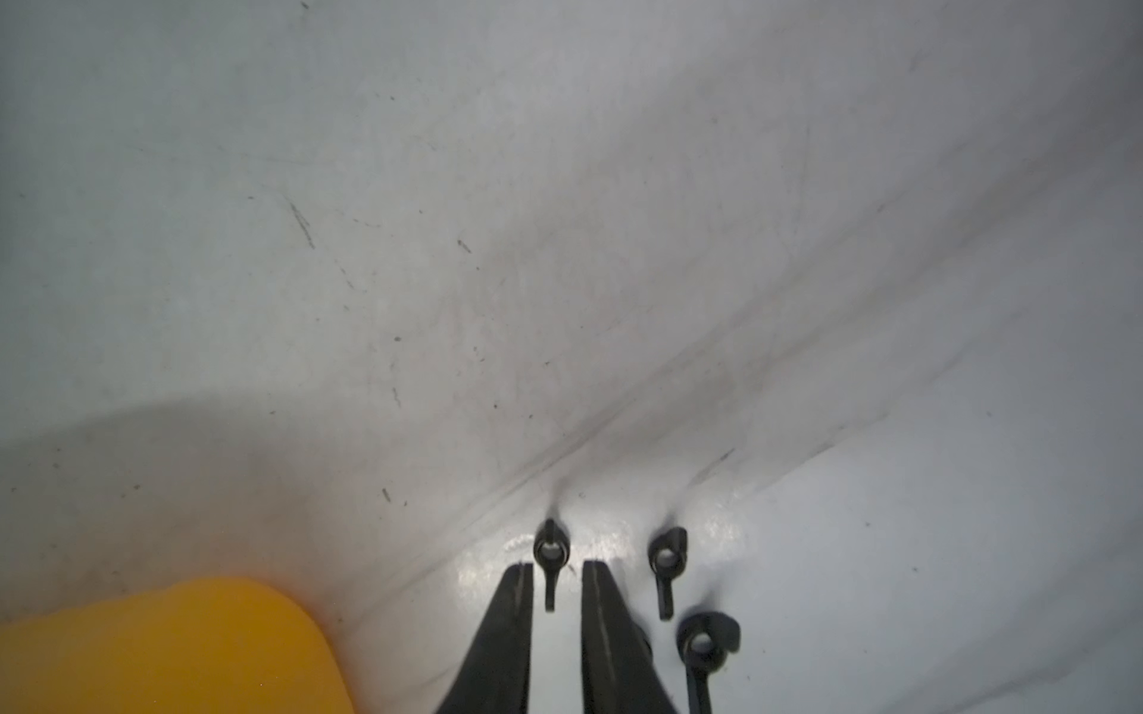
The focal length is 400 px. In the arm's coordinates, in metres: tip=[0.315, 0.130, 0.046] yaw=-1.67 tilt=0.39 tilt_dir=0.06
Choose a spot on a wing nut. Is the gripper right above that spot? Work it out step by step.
Wing nut: pixel (550, 548)
Going straight down, the gripper lands at: (570, 519)
Gap right in the picture ≈ -0.006 m
Gap up in the picture ≈ -0.010 m
Picture right, in the arm's axes = (cos(yaw), sin(yaw)) = (cos(-1.67), sin(-1.67)) = (-0.099, -0.995)
Picture up, in the arm's axes = (-sin(yaw), cos(yaw)) = (0.995, -0.099)
Move = gap right × picture right + gap up × picture up = -0.006 × (-0.099, -0.995) + (-0.010) × (0.995, -0.099) = (-0.009, 0.007) m
Target = tip + move = (0.315, 0.130) + (-0.009, 0.007) = (0.306, 0.137) m
Distance to move = √((-0.009)² + 0.007²) = 0.011 m
Lined up (within 0.02 m)? 0.011 < 0.02, so yes
